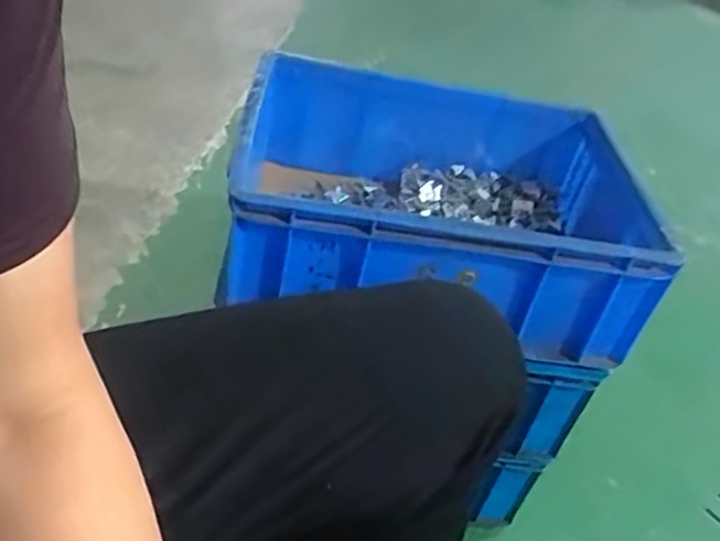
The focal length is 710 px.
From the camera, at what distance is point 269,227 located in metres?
0.610

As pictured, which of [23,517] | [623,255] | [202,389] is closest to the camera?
[23,517]

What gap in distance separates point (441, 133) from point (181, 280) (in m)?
1.057

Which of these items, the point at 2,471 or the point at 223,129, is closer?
the point at 2,471

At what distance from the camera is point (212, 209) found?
168.0 centimetres

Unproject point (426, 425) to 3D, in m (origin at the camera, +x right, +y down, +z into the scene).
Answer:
(0.043, 0.102, 0.467)

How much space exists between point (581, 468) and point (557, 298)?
20.96 inches

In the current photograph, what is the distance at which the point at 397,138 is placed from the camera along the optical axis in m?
0.908

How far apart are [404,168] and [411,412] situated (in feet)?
1.570

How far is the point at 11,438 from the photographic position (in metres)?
0.303

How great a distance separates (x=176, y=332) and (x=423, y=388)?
217 mm

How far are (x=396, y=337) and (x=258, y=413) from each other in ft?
0.491

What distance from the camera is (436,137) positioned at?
90.9 centimetres

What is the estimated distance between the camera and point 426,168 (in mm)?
902

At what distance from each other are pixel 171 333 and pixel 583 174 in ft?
1.732

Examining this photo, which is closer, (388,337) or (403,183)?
(388,337)

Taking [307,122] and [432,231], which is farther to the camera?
[307,122]

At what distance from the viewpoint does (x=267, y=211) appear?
0.598 metres

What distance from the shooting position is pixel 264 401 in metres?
0.548

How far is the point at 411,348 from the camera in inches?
18.11

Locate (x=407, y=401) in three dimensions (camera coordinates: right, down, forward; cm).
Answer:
(3.2, 8.7, 47.4)

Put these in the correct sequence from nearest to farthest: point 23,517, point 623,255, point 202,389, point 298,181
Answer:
point 23,517, point 202,389, point 623,255, point 298,181

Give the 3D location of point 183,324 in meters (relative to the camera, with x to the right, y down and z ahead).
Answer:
(-0.140, 0.042, 0.567)
